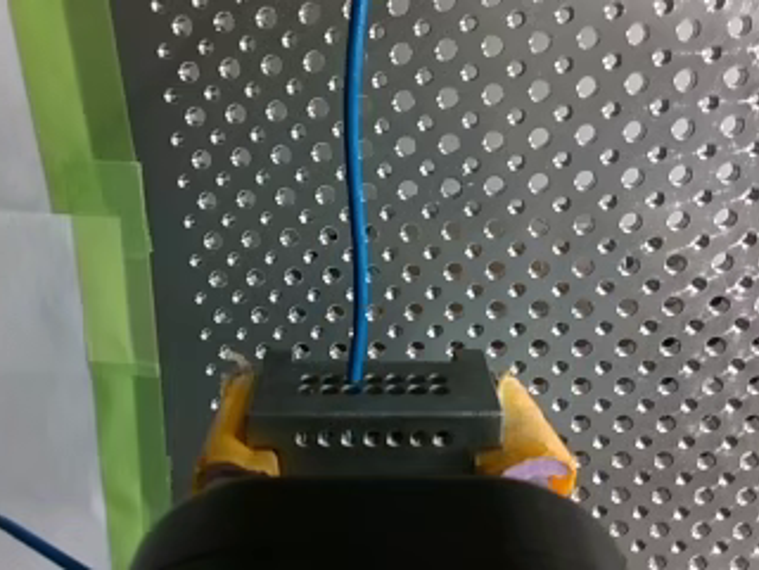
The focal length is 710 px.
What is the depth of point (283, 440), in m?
0.12
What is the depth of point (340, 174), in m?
0.34
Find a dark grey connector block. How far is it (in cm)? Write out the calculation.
Location: (375, 397)
Edge pixels: (250, 412), (499, 412)
Span in pixels = 499 − 250 = 249 px
True span ≈ 4.1 cm
Depth = focal length × true span / span in pixels = 710 × 4.1 / 249 = 11.7 cm
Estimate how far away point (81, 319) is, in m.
0.39
